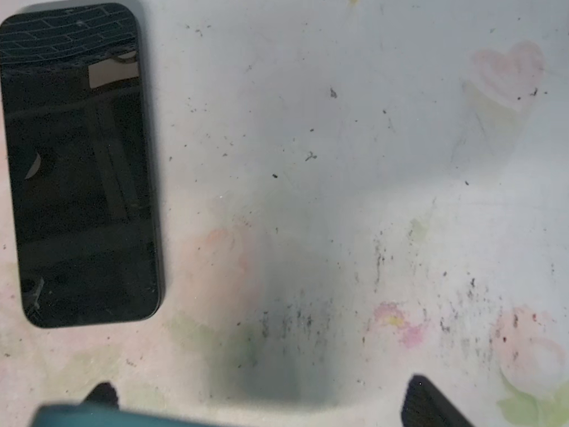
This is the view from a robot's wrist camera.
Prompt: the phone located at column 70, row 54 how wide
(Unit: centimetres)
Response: About 7.4 centimetres.

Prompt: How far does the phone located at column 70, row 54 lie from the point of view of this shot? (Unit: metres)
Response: About 0.191 metres.

